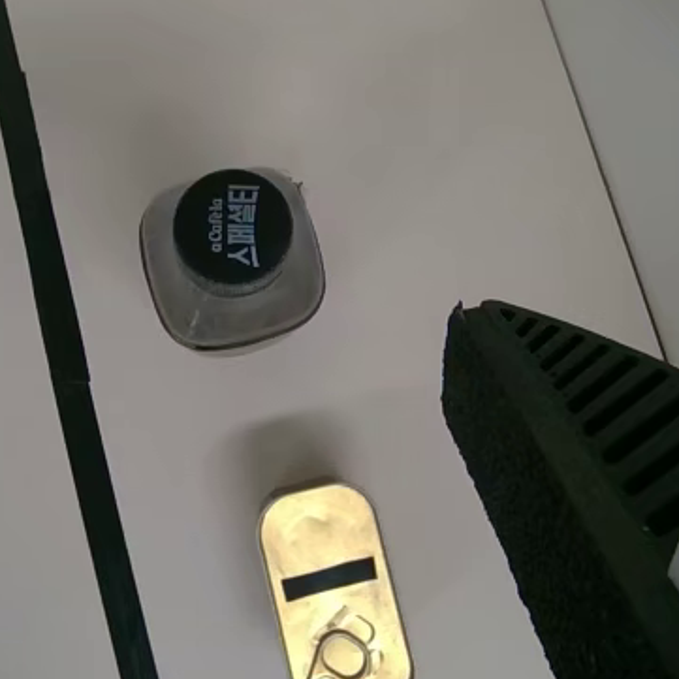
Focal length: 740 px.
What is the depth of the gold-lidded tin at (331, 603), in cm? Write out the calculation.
Physical size ≈ 5.3 cm
Opposite edges: (277, 617), (392, 588)
Size in the image = √((392 − 277)² + (617 − 588)²) = 119 px
Distance = focal length × physical size / size in the image = 740 × 5.3 / 119 = 33.0 cm
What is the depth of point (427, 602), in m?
0.373
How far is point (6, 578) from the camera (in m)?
0.370
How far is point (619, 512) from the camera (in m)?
0.070
